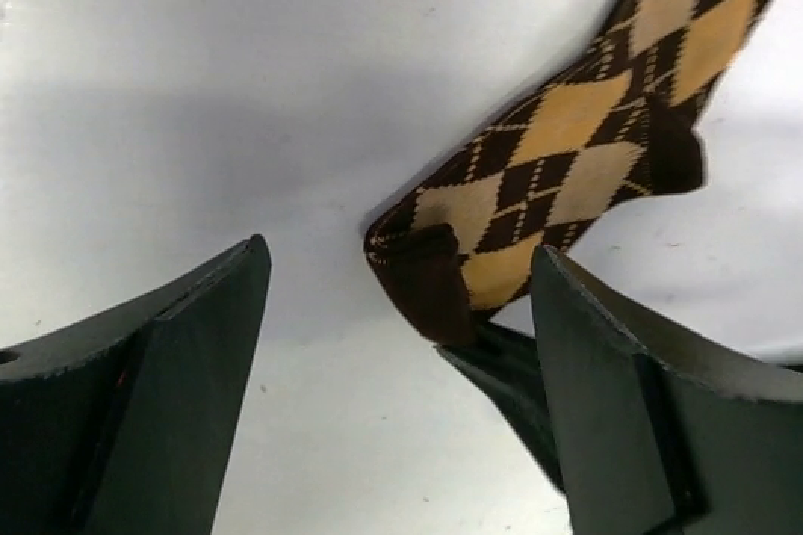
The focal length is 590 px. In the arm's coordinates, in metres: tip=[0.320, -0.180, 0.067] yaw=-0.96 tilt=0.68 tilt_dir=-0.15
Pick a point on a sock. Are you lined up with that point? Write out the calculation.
Sock: at (602, 136)
Spot straight below the gripper: (316, 174)
Gap right in the picture ≈ 0.117 m
Gap up in the picture ≈ -0.002 m
Picture right, in the arm's axes = (cos(yaw), sin(yaw)) = (cos(-0.96), sin(-0.96)) = (0.574, -0.819)
Picture up, in the arm's axes = (-sin(yaw), cos(yaw)) = (0.819, 0.574)
Move = gap right × picture right + gap up × picture up = 0.117 × (0.574, -0.819) + (-0.002) × (0.819, 0.574) = (0.066, -0.097) m
Target = tip + move = (0.320, -0.180) + (0.066, -0.097) = (0.386, -0.277) m
Length of the move = √(0.066² + (-0.097)²) = 0.117 m
Lined up (within 0.02 m)? 0.117 ≥ 0.02, so no
